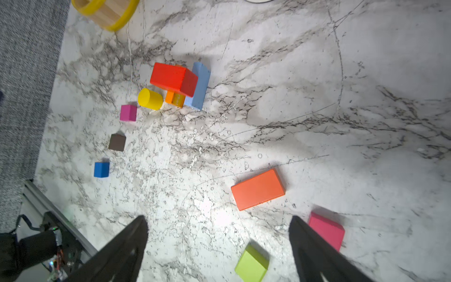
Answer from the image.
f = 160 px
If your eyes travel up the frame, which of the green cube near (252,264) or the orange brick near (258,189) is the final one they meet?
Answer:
the orange brick
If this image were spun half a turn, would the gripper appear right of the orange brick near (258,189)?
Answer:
yes
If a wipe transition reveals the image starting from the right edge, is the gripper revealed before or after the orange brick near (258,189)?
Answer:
after
